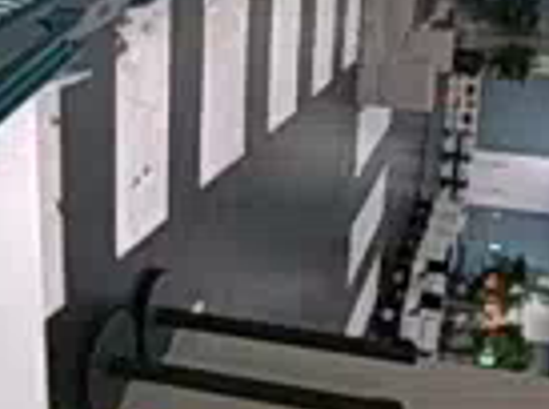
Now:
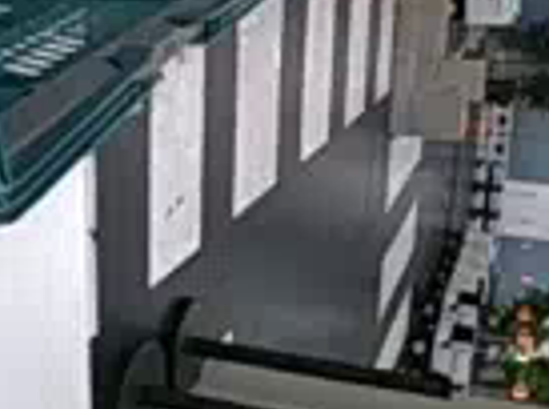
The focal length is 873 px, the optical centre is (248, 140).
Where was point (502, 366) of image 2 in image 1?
[470, 333]
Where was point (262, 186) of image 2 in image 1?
[230, 155]
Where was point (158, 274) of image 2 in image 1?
[126, 244]
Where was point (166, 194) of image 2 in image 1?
[132, 164]
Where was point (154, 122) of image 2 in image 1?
[119, 91]
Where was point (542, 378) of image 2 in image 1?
[509, 344]
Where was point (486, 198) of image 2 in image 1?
[455, 167]
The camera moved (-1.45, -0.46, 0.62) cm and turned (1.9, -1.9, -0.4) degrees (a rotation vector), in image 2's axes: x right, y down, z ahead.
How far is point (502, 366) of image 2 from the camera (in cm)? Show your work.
Same point in image 1: (470, 333)
Lens distortion: small
Corrected for the turn = (470, 333) rotated by (-1.9, 1.9, 0.4) degrees = (502, 367)
Disparity in y = 367 - 366 = 1 px, too small to triangulate
Estimated depth ≈ 1018.7 cm
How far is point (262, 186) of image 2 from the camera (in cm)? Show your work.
Same point in image 1: (230, 155)
Lens distortion: small
Corrected for the turn = (230, 155) rotated by (-1.9, 1.9, 0.4) degrees = (259, 184)
Disparity in x = 259 - 262 = -3 px, too small to triangulate
Estimated depth ≈ 364.1 cm
